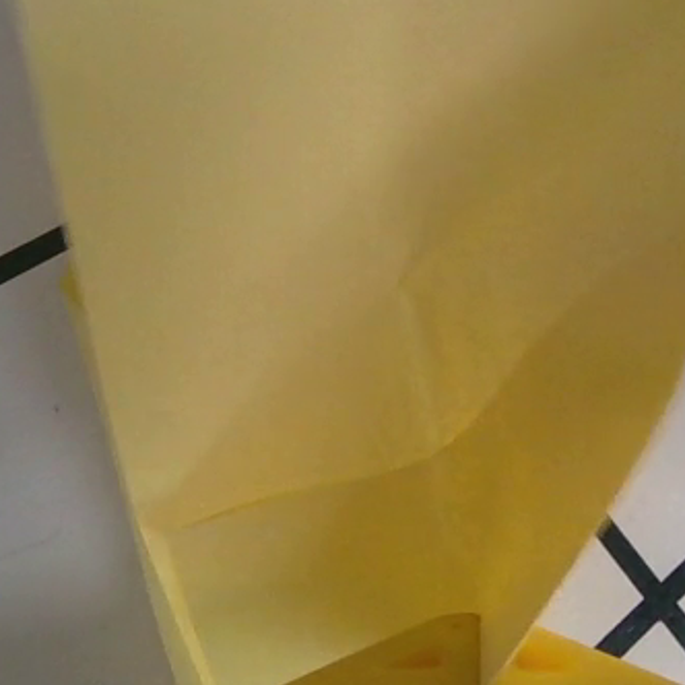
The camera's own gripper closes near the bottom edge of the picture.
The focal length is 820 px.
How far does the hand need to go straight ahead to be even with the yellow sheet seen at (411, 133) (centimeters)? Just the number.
7
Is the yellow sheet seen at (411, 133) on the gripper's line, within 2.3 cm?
No
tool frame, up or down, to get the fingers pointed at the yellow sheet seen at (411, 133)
up
